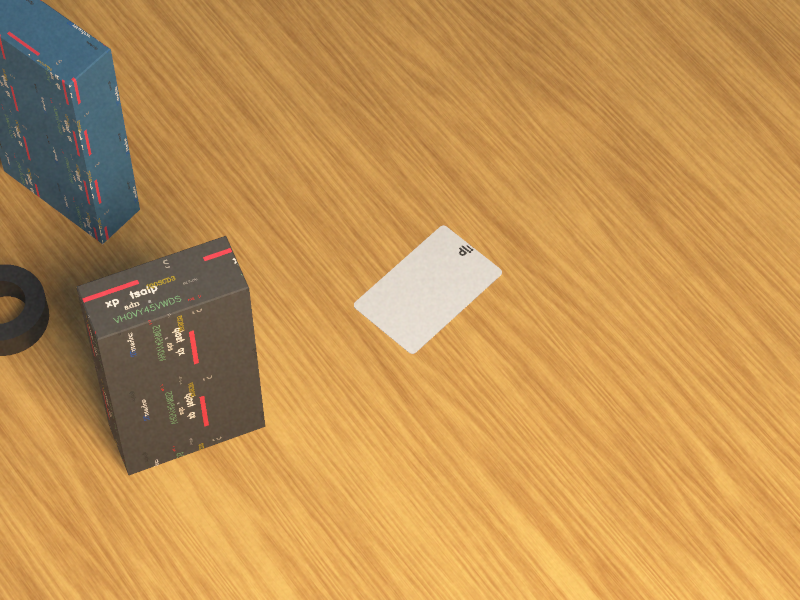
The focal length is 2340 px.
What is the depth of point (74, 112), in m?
1.401
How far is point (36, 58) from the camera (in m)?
1.389
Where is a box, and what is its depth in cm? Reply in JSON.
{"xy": [175, 354], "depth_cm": 134.2}
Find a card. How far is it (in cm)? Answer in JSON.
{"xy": [427, 289], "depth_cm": 150.6}
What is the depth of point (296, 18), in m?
1.623
